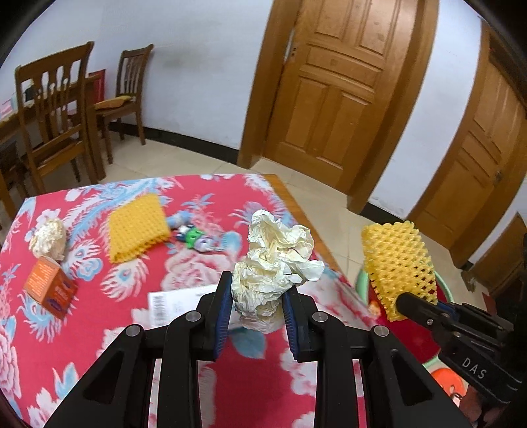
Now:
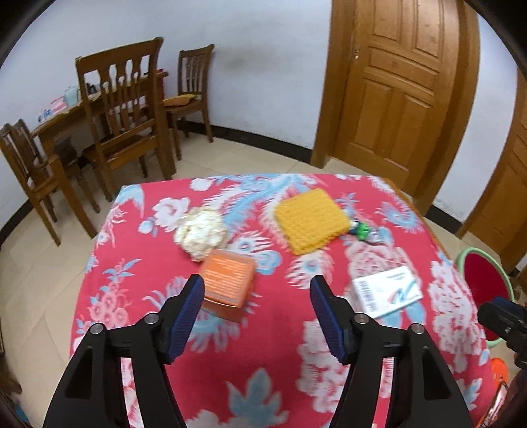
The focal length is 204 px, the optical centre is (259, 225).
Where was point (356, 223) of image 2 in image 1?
[186, 229]
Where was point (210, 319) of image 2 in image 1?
[47, 314]
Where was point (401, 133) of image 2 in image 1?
[335, 131]
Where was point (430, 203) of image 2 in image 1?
[365, 200]
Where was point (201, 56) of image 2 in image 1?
[140, 57]
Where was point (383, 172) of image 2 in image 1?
[314, 171]
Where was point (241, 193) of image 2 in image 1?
[97, 202]
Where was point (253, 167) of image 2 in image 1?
[179, 170]
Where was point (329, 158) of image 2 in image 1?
[258, 158]
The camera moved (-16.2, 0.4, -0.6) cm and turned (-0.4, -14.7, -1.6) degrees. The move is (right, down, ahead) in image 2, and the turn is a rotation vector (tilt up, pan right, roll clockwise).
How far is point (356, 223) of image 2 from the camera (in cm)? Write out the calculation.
Match in image 1: (186, 229)
Lens distortion: too large to triangulate
Depth ≈ 26.3 cm
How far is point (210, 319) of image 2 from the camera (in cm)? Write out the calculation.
Match in image 1: (47, 314)
Lens distortion: too large to triangulate
Depth ≈ 18.0 cm
